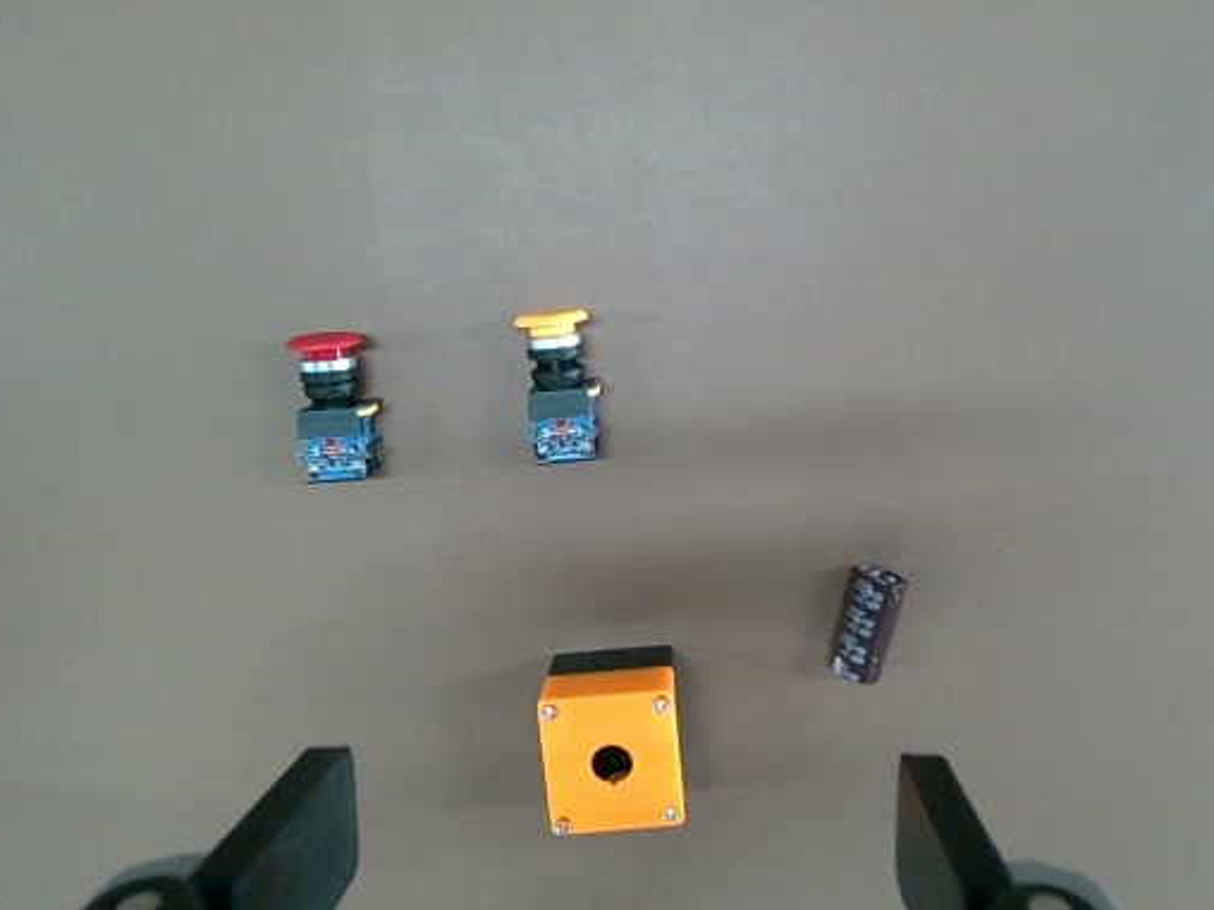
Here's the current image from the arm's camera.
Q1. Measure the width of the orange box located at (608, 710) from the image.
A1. 0.073 metres

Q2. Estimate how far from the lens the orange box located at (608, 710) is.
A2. 0.483 metres

